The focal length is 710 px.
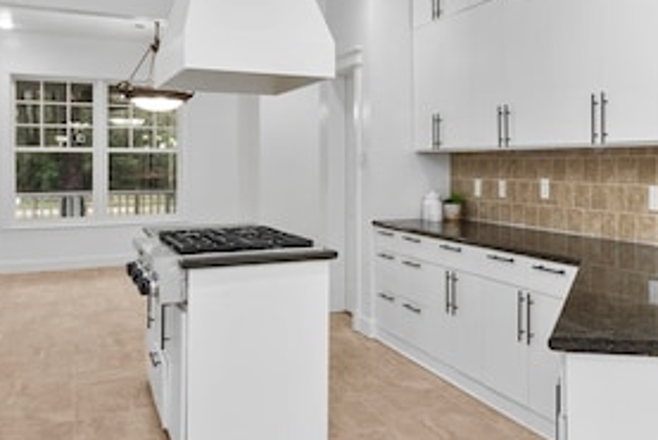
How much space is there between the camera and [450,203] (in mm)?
5156

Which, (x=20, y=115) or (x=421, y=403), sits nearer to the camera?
(x=421, y=403)

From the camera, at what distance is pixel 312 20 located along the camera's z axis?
3.49 m

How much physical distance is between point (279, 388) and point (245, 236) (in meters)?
0.87

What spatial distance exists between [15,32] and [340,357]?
6354mm

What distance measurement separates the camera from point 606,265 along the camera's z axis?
2773 mm

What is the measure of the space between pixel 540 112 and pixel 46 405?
3.05 meters

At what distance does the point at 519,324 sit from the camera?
3450mm

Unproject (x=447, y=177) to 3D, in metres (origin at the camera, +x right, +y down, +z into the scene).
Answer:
(0.94, -0.33, 5.48)

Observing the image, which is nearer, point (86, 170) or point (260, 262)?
point (260, 262)

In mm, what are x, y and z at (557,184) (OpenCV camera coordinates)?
(1398, -215, 4178)

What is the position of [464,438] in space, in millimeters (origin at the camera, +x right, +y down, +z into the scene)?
(650, 1019, 3358)

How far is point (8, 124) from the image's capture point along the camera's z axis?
9.29 metres

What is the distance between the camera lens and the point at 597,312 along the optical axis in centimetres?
179

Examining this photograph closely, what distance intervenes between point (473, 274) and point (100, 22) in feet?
19.5

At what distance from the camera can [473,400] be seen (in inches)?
152

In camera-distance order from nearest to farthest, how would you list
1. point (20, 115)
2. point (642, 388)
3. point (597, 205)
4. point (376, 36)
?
point (642, 388)
point (597, 205)
point (376, 36)
point (20, 115)

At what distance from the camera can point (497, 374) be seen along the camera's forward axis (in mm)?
3645

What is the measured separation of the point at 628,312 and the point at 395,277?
3152 mm

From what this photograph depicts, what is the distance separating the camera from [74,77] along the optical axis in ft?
30.8

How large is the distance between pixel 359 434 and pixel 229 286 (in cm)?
98

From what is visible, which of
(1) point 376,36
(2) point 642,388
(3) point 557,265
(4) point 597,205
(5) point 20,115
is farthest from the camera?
(5) point 20,115

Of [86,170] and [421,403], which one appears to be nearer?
[421,403]
